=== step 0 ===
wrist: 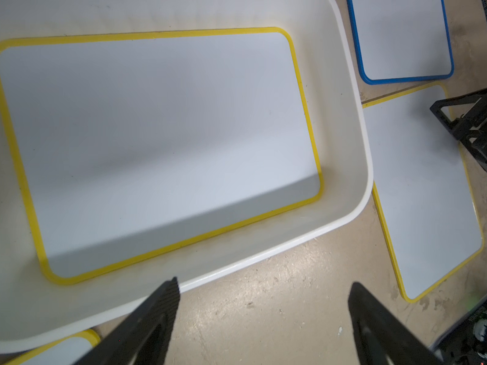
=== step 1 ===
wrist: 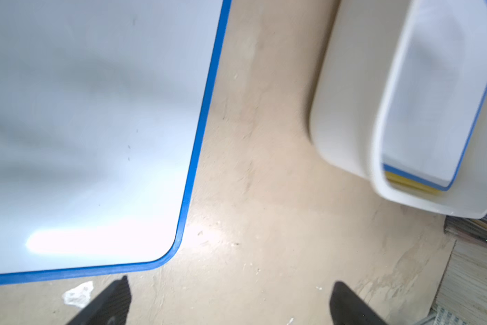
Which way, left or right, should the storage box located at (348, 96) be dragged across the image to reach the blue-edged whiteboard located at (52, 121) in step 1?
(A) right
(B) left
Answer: (B)
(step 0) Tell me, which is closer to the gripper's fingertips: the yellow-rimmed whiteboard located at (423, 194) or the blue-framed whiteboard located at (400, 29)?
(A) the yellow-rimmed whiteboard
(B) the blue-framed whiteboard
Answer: (A)
